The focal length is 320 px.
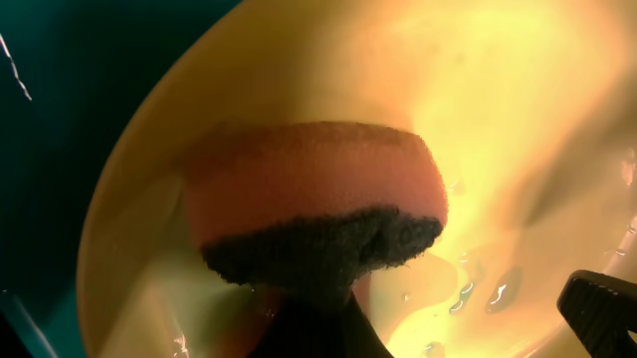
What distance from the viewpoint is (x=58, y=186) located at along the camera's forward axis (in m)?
0.07

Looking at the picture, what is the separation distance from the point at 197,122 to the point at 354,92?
0.04 meters

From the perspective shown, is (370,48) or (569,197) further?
(569,197)

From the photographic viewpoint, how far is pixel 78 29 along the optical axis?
0.205ft

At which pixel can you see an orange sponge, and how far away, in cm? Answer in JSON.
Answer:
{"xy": [314, 194], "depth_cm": 6.6}

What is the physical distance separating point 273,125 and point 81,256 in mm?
53

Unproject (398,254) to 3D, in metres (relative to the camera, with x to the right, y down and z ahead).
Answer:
(0.018, 0.017, 0.074)

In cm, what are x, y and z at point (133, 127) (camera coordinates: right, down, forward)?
(-3.8, -1.1, 6.6)

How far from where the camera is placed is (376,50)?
0.07m

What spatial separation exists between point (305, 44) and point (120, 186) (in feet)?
0.16

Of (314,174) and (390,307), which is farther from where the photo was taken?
(390,307)

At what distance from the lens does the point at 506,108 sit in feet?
0.28

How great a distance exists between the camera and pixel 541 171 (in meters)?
0.10

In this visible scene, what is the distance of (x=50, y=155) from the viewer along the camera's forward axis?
0.07 metres

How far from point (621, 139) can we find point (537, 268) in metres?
0.05

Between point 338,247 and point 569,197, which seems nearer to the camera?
point 338,247

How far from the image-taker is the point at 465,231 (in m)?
0.10

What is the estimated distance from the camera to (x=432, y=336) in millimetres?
113
